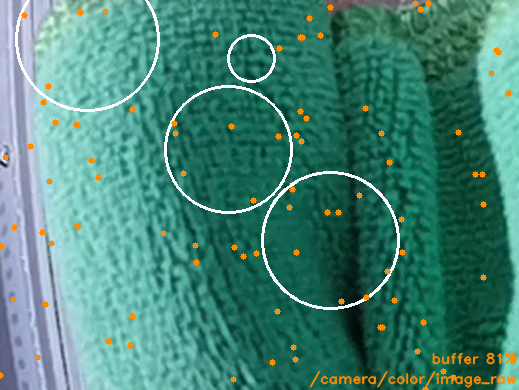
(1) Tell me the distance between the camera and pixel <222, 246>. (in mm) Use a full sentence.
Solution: The depth of pixel <222, 246> is 62 millimetres.
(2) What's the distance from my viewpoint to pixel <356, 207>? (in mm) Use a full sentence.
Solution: Pixel <356, 207> sits 70 millimetres from the camera.
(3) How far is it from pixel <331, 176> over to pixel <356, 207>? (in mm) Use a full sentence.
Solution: The segment joining pixel <331, 176> and pixel <356, 207> has a length of 5 millimetres.
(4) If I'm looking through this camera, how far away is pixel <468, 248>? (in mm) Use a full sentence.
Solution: The image puts pixel <468, 248> at a depth of 74 millimetres.
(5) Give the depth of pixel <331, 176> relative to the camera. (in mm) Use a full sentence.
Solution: Along the camera's viewing axis, pixel <331, 176> is 69 millimetres out.
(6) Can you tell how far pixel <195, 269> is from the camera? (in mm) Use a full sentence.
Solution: The distance between the lens and pixel <195, 269> is 61 millimetres.
